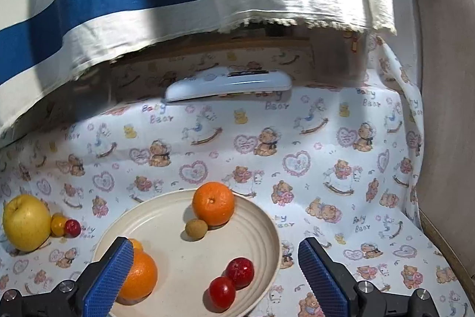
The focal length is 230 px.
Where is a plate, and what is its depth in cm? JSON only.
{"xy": [174, 311], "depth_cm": 17.1}
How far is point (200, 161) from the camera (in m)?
0.279
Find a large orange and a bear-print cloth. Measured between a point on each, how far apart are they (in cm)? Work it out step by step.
Large orange: at (213, 201), depth ≈ 24.8 cm
Bear-print cloth: at (329, 159), depth ≈ 25.7 cm
Difference across the image ≈ 15.3 cm
Depth difference = 25.7 - 24.8 = 0.9 cm
Straight-line distance = √(difference across the image² + depth difference²) = √(15.3² + 0.9²) = 15.3 cm
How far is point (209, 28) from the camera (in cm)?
24.0
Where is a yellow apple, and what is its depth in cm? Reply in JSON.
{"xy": [27, 216], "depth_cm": 22.6}
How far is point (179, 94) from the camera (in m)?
0.234
